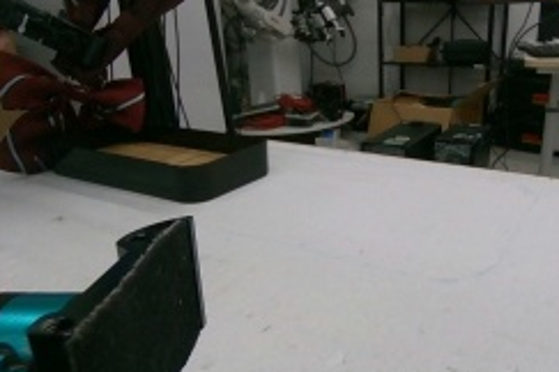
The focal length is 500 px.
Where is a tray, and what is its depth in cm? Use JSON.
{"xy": [171, 166], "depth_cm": 37.1}
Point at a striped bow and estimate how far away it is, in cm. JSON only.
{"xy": [51, 109], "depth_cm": 45.7}
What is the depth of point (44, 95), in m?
0.45
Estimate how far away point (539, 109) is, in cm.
262.2
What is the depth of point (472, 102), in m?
2.60
